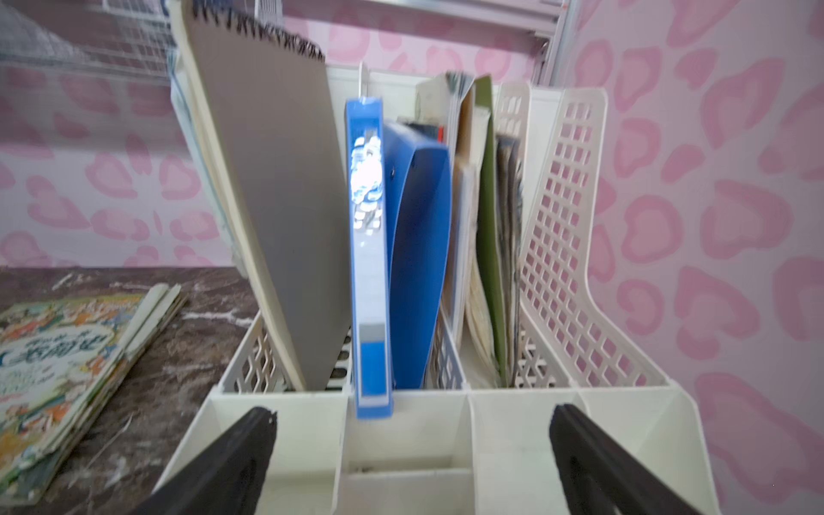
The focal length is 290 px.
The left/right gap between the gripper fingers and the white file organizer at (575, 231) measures 18.5 centimetres to the right.
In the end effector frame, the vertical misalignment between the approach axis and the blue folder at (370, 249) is 2.5 centimetres up.
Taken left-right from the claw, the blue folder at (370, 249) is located 2.1 centimetres to the left.
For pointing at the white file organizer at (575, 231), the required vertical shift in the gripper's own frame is down.
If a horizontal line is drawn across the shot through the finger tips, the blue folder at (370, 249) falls above it.
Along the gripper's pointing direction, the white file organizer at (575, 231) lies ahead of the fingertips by 24.3 centimetres.
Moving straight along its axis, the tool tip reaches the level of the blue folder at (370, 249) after 7.3 centimetres.
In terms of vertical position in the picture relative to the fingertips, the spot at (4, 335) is further up.
